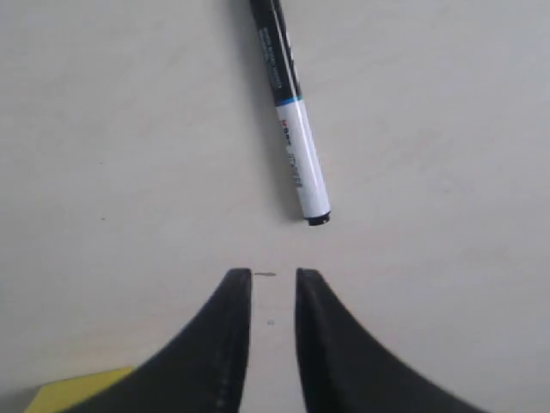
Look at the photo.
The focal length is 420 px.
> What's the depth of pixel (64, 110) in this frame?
23.1 cm
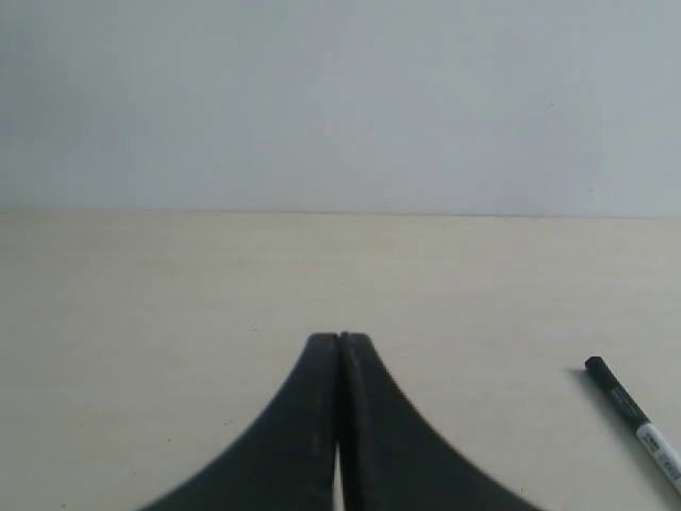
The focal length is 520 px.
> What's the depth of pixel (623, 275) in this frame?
63.4 cm
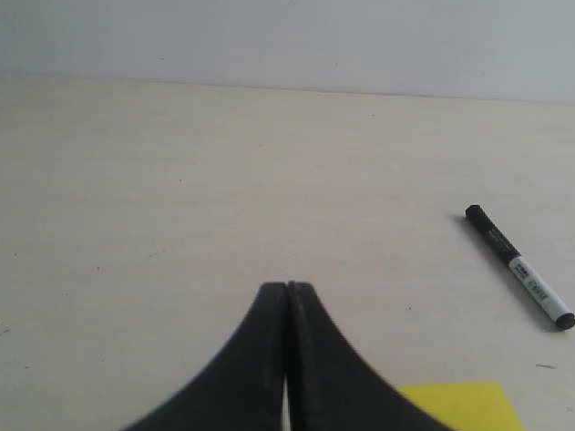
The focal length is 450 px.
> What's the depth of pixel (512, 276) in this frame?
40.2 cm
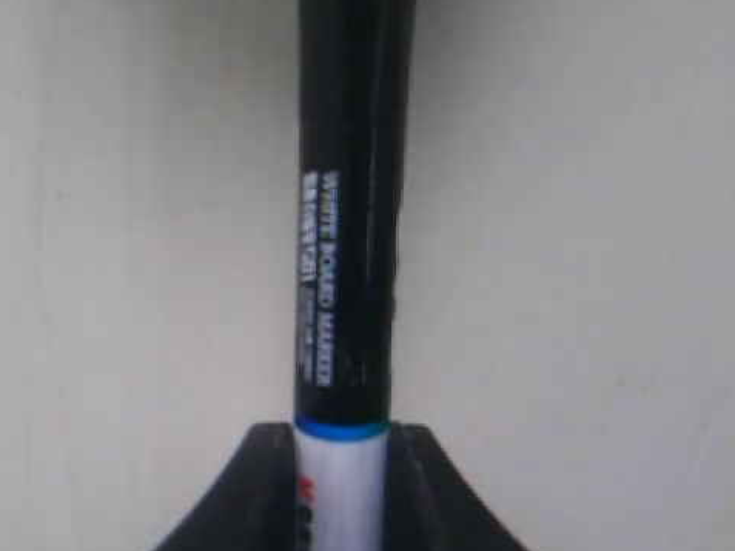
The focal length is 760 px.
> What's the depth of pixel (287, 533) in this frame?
10.1 cm
